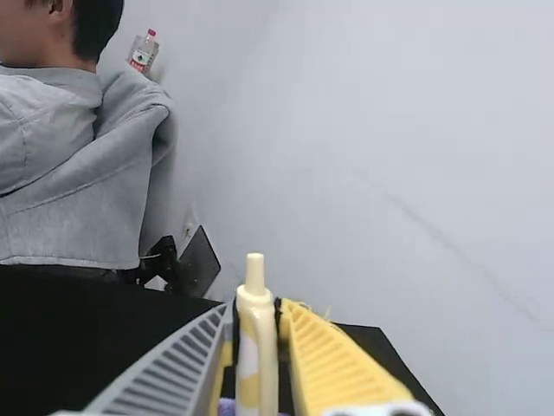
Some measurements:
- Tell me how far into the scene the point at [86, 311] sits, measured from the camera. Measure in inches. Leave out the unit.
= 17.2
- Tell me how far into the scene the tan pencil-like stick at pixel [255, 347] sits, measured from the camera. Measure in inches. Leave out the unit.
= 4.8
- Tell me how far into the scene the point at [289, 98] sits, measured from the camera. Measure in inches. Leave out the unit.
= 42.1
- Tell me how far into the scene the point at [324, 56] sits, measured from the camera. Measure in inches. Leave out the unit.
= 39.5
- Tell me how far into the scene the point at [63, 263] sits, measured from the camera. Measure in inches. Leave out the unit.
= 21.6
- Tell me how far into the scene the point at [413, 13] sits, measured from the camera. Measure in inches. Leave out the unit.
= 33.1
